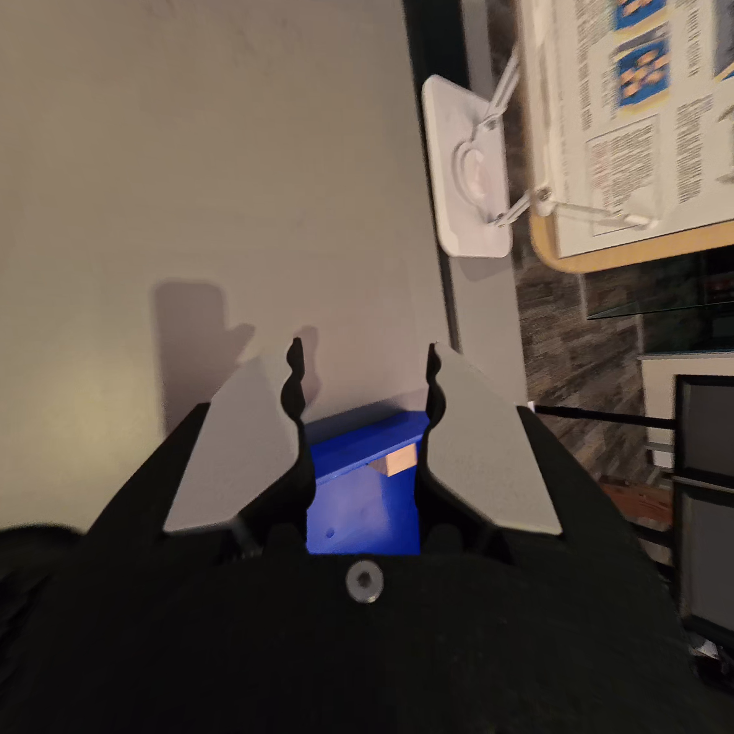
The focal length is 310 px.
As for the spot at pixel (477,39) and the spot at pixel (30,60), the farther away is the spot at pixel (477,39).
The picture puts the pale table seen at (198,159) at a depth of 0.25m.
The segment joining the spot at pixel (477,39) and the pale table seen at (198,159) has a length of 0.48m.
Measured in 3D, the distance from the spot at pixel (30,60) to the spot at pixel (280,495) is 0.33m.
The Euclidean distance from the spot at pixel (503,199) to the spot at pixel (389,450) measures 0.45m.
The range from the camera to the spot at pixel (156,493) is 0.06m.
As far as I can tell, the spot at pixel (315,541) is 0.31m from the camera.
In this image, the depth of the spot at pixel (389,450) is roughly 0.24m.
